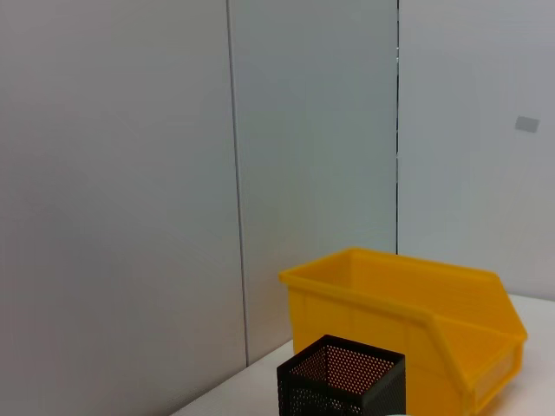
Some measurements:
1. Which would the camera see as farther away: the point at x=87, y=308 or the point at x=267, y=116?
The more distant is the point at x=267, y=116.
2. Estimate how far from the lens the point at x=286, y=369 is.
I'd estimate 39.7 cm.
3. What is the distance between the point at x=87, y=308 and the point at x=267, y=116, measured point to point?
My estimate is 30.0 cm.
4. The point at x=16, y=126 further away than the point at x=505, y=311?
no
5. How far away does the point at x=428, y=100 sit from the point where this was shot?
The point at x=428, y=100 sits about 86.2 cm away.
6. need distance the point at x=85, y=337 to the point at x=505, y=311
Somewhere around 41.0 cm.
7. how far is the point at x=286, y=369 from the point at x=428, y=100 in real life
It's about 60.3 cm.
